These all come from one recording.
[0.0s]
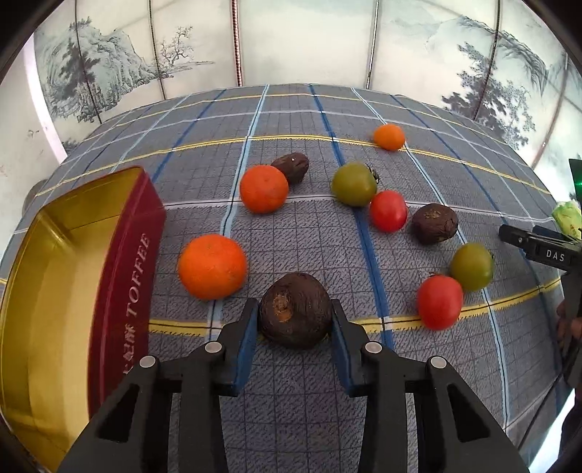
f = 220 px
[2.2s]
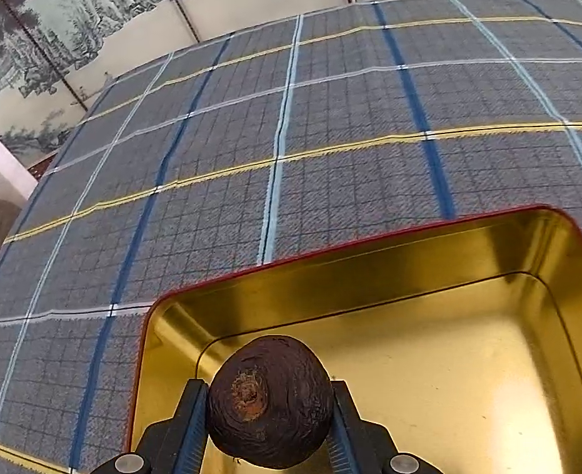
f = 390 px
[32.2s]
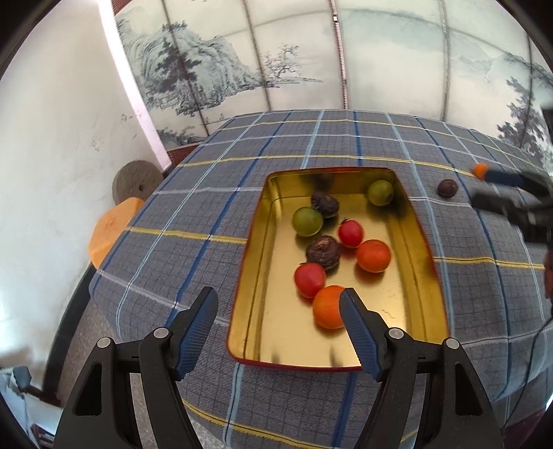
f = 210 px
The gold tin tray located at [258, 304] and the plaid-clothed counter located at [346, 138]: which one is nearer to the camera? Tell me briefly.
Looks like the gold tin tray.
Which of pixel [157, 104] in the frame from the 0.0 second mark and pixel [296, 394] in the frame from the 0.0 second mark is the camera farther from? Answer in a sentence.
That's pixel [157, 104] in the frame from the 0.0 second mark.
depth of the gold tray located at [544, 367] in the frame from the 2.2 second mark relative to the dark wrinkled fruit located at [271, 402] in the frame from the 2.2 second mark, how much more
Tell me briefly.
3.6 centimeters more distance.
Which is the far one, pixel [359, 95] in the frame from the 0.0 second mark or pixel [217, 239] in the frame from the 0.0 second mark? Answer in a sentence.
That's pixel [359, 95] in the frame from the 0.0 second mark.
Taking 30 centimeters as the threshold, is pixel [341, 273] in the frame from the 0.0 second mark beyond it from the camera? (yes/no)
no
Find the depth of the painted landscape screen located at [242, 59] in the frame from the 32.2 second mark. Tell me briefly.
Roughly 88.1 centimeters from the viewpoint.
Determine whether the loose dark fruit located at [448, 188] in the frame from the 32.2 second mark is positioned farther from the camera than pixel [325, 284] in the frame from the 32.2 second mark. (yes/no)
yes
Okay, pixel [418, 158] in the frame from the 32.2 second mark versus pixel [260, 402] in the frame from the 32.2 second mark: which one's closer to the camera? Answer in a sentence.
Pixel [260, 402] in the frame from the 32.2 second mark is closer.
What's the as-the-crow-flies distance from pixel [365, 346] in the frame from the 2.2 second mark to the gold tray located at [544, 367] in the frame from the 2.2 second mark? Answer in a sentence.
My estimate is 8.1 centimeters.
